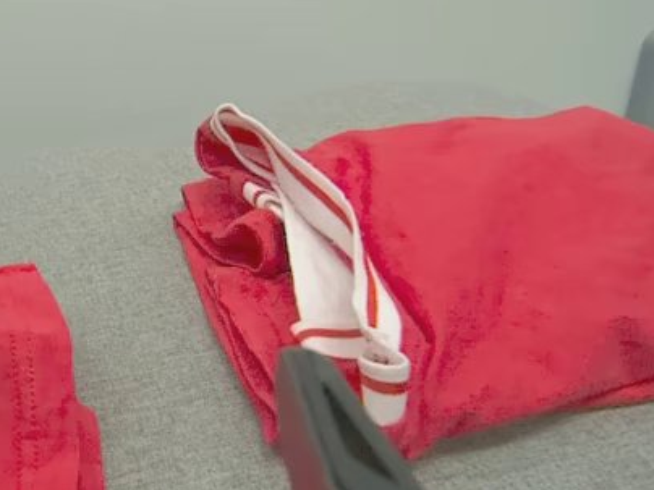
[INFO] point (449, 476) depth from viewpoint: 24.3 centimeters
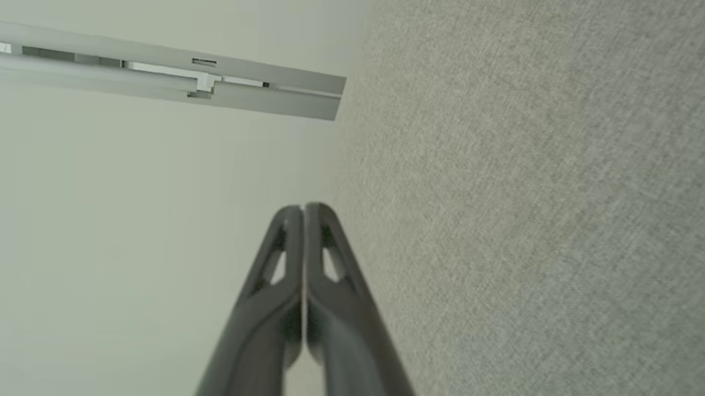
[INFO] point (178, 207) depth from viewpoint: 84.0 centimeters
